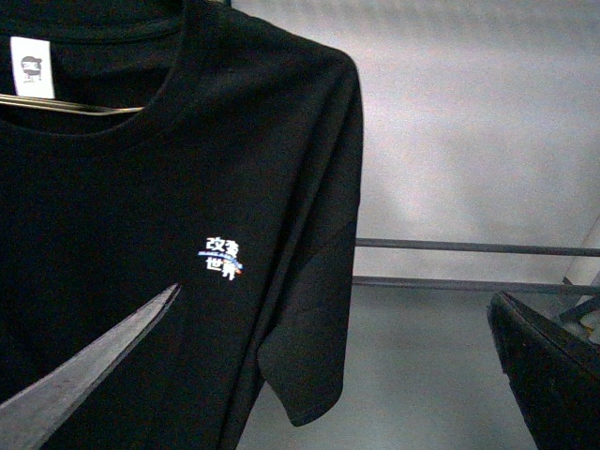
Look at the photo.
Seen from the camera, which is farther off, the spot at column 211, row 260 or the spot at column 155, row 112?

The spot at column 211, row 260.

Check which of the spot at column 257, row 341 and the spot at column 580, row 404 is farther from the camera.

The spot at column 257, row 341.

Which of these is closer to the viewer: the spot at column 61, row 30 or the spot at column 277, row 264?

The spot at column 61, row 30.

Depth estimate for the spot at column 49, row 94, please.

24.9cm.

